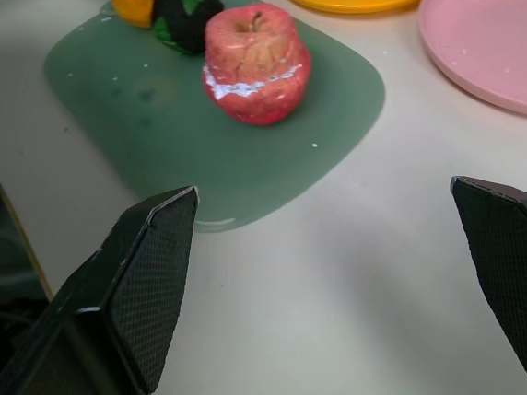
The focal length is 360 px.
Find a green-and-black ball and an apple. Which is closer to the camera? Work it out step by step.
Green-and-black ball: at (185, 4), depth ≈ 28.3 cm
Apple: at (256, 70), depth ≈ 22.6 cm
Depths: 22.6 < 28.3
Closer: apple
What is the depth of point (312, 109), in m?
0.277
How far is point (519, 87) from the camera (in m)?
0.266
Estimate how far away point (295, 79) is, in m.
0.239
